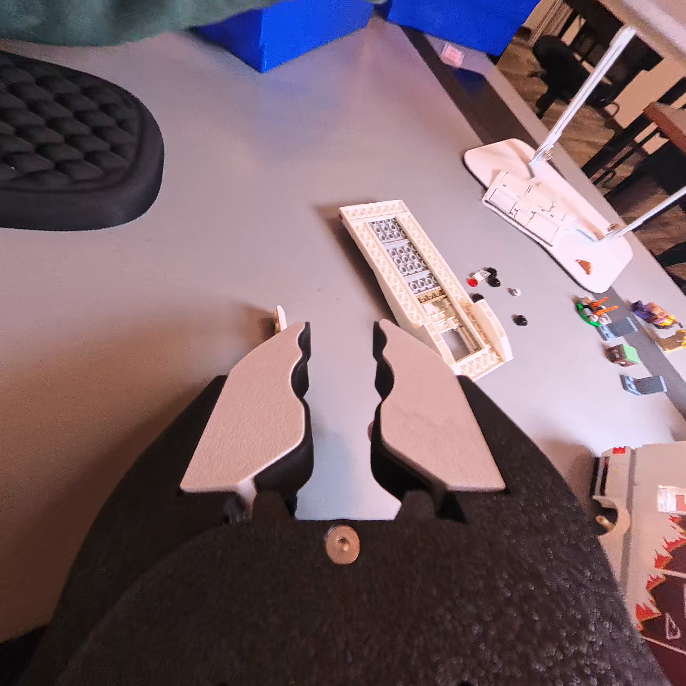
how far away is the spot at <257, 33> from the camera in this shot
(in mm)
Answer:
I'd say 253 millimetres.
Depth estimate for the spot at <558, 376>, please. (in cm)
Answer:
Approximately 24.2 centimetres.
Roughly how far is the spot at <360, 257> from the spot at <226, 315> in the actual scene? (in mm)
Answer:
Estimated: 112 millimetres.
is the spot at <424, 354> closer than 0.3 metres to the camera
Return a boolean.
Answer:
True
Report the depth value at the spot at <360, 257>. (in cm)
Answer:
The spot at <360, 257> sits about 22.8 centimetres away.
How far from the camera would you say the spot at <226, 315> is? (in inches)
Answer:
Looks like 6.8 inches.
